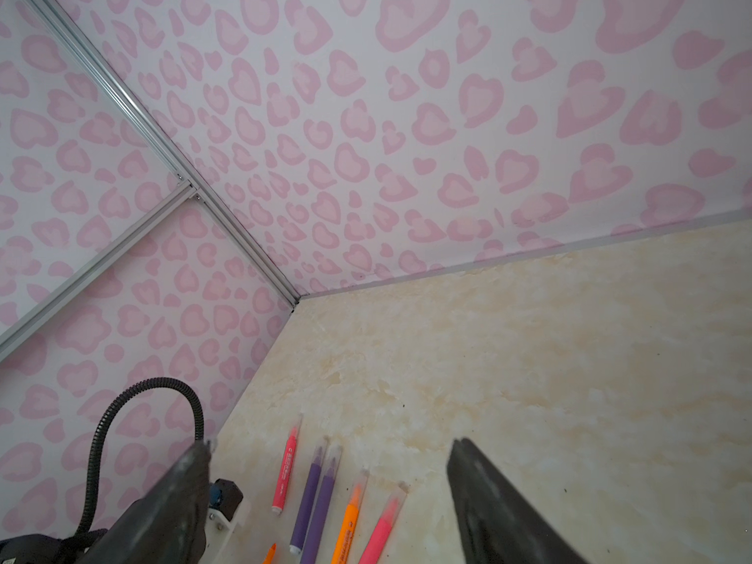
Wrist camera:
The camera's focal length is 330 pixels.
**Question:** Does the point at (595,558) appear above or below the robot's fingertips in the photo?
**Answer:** In the photo, the point at (595,558) is below the robot's fingertips.

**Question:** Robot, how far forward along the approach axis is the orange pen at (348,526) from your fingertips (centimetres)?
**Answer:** About 15.7 centimetres along the axis.

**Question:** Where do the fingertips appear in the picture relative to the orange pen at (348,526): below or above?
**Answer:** The fingertips appear above the orange pen at (348,526) in the picture.

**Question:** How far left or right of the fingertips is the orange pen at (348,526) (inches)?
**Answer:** It comes to 1.1 inches to the right.

